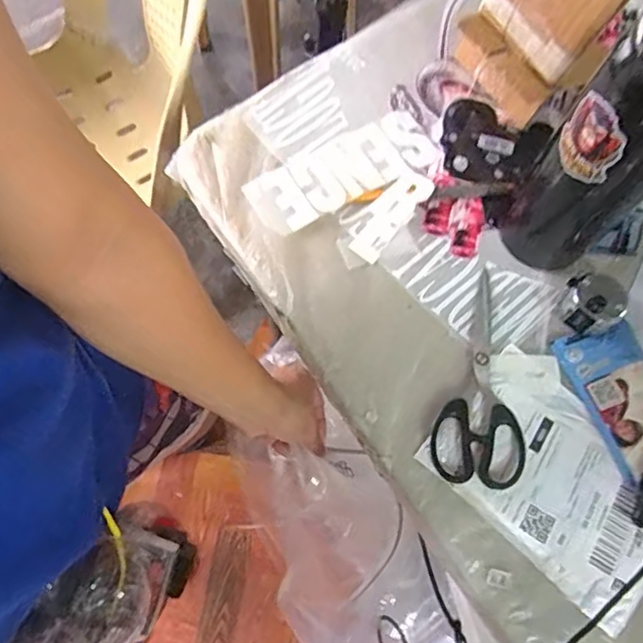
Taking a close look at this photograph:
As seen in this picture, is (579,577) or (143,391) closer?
(579,577)

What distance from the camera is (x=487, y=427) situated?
18.78 inches

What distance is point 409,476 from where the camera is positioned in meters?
0.472

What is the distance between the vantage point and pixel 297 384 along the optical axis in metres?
0.614

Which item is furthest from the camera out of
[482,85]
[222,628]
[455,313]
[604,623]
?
[222,628]

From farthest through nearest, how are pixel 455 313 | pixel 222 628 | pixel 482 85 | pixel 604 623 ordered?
pixel 222 628
pixel 482 85
pixel 455 313
pixel 604 623

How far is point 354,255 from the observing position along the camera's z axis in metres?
0.533

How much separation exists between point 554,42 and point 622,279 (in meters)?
0.213

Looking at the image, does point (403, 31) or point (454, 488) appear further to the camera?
point (403, 31)

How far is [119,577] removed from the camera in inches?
16.94

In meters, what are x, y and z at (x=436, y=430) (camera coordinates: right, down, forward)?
(0.092, 0.087, 0.477)

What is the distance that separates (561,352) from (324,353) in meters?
0.200

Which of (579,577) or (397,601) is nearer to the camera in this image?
(579,577)

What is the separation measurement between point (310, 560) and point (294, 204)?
1.406 ft

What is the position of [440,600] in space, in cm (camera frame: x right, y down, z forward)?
(12.8, 30.1, 64.0)

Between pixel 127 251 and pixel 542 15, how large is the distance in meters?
0.401

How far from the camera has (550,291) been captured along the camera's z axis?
0.527 metres

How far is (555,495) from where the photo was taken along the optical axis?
0.466 metres

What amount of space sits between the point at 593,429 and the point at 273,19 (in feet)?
3.486

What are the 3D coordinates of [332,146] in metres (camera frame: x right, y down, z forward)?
(0.010, -0.169, 0.571)

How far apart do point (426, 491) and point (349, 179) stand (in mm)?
284

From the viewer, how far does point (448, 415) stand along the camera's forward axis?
0.481 m

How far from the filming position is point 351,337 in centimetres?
50.6
